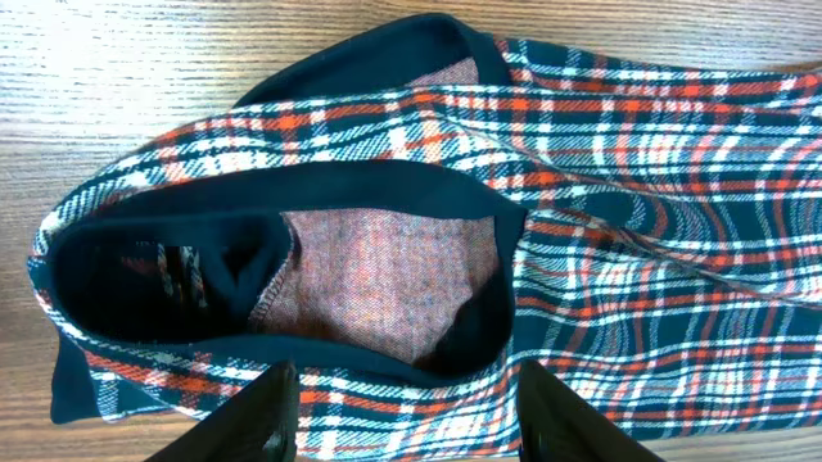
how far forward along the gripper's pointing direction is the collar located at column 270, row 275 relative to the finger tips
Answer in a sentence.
That'd be 7.9 centimetres.
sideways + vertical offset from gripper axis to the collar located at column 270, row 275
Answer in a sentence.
The sideways and vertical offset from the gripper's axis to the collar located at column 270, row 275 is 5.9 centimetres to the left and 2.2 centimetres down.
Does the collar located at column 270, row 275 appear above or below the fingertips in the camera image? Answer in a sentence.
In the camera image, the collar located at column 270, row 275 is above the fingertips.
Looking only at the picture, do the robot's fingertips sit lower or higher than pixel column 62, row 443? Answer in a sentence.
The robot's fingertips are higher in the picture.
